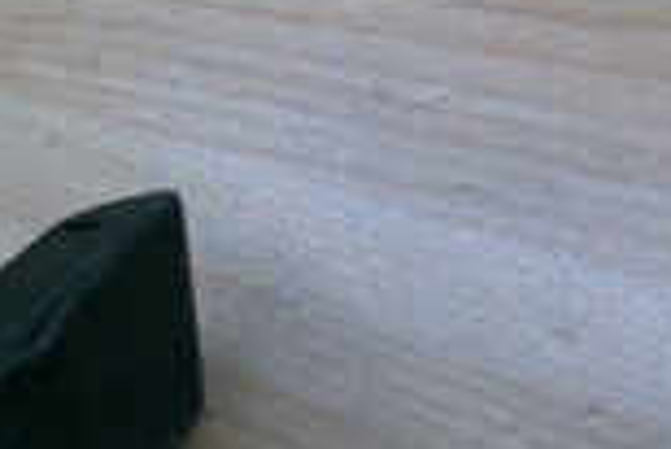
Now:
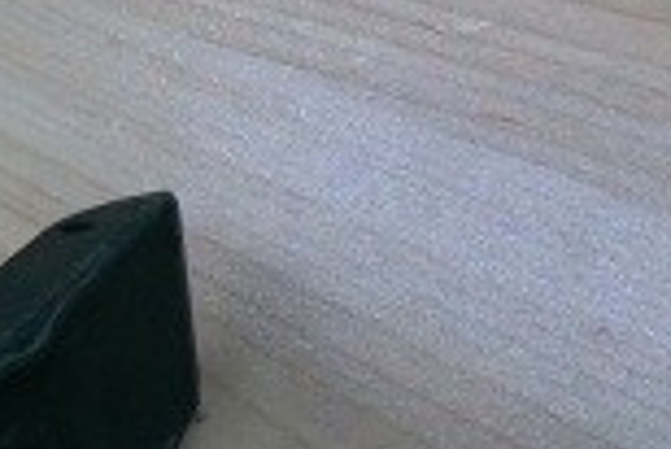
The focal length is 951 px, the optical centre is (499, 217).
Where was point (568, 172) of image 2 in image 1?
[543, 241]
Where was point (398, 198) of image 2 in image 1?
[369, 285]
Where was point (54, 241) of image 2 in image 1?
on the gripper
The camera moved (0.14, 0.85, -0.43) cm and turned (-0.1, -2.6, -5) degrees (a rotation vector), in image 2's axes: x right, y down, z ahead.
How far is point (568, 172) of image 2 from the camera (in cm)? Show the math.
Same point in image 1: (543, 241)
Lens distortion: small
Corrected for the turn = (543, 241) rotated by (0.1, 2.6, 5) degrees = (584, 245)
Parallax in y = 245 - 172 = 73 px
Pixels from centre = 245 - 217 = 28 px
Depth = (focal length × move down - pixels from centre × move ahead) / parallax = (951 × 0.85 - 28 × (-0.43)) / 73 = (808.35 - (-12.04)) / 73 = 820.39 / 73 = 11.2 cm
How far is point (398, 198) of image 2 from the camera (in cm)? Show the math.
Same point in image 1: (369, 285)
Lens distortion: small
Corrected for the turn = (369, 285) rotated by (0.1, 2.6, 5) degrees = (407, 273)
Parallax in y = 273 - 198 = 75 px
Pixels from centre = 273 - 217 = 56 px
Depth = (focal length × move down - pixels from centre × move ahead) / parallax = (951 × 0.85 - 56 × (-0.43)) / 75 = (808.35 - (-24.08)) / 75 = 832.43 / 75 = 11.1 cm
